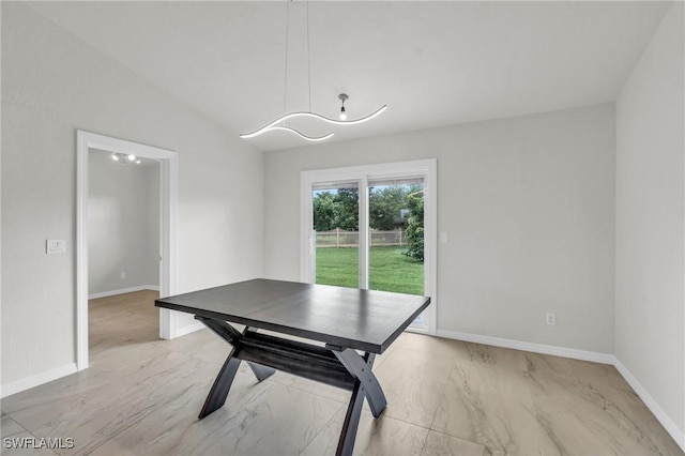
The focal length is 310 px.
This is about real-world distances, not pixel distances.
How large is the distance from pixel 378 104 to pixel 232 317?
2511 millimetres

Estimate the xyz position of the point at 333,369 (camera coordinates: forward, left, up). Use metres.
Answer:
(1.92, 0.06, -0.87)

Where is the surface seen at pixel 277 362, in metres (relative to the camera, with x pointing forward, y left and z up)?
(2.04, 0.42, -0.88)

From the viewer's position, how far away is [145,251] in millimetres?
6137

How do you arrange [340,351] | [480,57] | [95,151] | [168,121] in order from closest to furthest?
[340,351] < [480,57] < [168,121] < [95,151]

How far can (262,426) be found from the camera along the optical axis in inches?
79.0

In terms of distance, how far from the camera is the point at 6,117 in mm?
2338

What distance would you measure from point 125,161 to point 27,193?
10.5 feet

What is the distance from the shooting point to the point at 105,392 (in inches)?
95.0

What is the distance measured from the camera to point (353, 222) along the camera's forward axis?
4.23 m

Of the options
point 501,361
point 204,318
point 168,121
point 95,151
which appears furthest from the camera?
point 95,151

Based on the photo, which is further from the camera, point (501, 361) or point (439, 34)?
point (501, 361)

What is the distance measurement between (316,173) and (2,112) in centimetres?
298

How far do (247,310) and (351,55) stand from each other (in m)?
2.15

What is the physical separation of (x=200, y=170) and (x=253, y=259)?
1.48 m

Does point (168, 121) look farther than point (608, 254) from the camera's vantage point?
Yes

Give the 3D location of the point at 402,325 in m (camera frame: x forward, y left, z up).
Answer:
(1.64, -0.32, -0.51)

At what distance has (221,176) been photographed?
414cm

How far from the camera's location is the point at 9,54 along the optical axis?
2332 mm

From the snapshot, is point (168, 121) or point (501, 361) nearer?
point (501, 361)

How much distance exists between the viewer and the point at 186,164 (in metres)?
3.70

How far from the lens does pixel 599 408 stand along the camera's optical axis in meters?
2.20

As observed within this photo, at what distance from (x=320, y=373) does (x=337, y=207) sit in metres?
2.69
